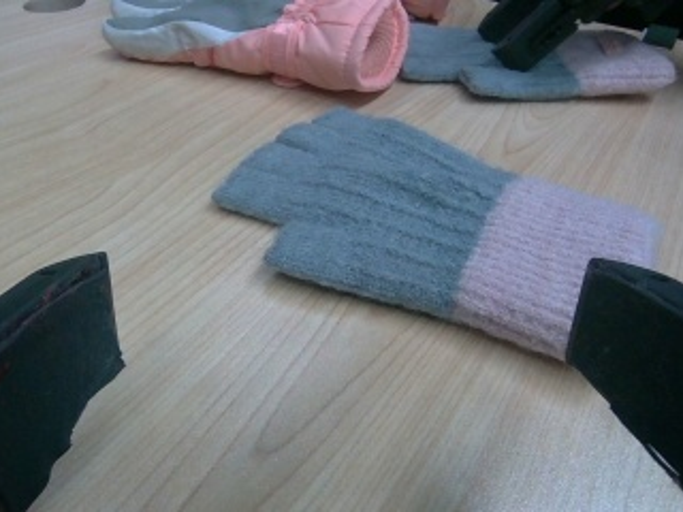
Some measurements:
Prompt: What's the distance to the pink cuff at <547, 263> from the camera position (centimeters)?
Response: Roughly 15.7 centimeters.

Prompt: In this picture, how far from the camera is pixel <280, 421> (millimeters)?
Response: I'd say 126 millimeters.

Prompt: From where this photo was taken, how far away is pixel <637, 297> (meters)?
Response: Approximately 0.078 meters.

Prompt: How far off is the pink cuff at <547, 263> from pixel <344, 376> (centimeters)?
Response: I'd say 7.6 centimeters.

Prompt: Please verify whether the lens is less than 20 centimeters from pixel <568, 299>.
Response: Yes.

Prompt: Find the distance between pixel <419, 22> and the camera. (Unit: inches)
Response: 14.3 inches or so.

